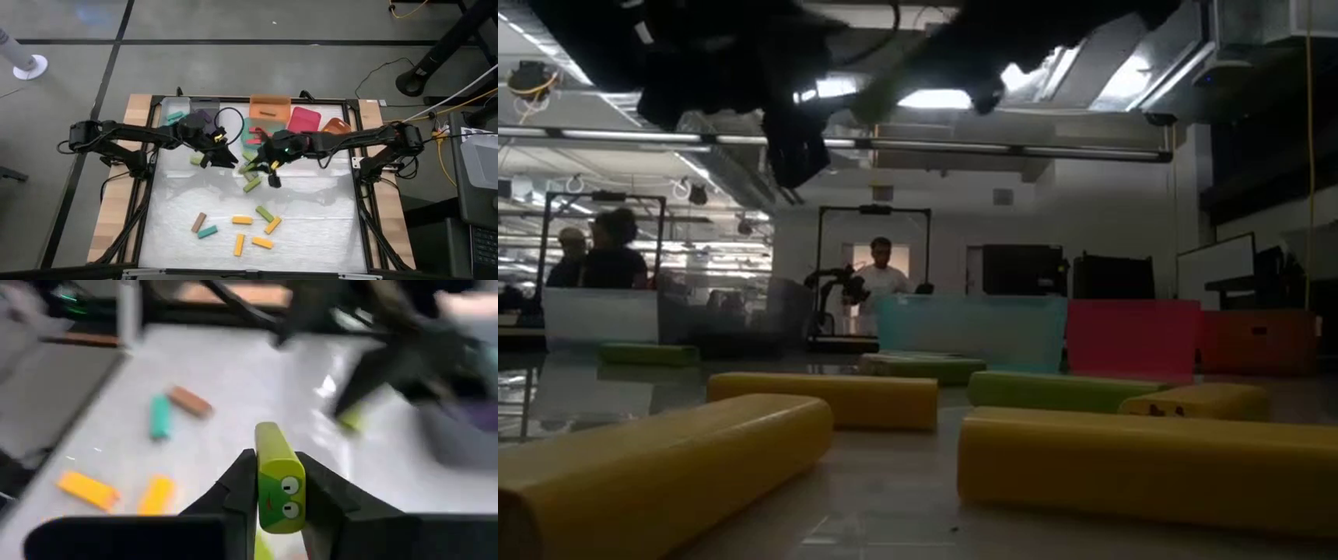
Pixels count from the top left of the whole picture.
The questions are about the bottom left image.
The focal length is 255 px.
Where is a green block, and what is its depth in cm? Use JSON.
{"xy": [278, 486], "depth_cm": 7.9}
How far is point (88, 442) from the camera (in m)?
0.370
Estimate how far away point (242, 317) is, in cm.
52.5
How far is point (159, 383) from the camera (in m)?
0.438
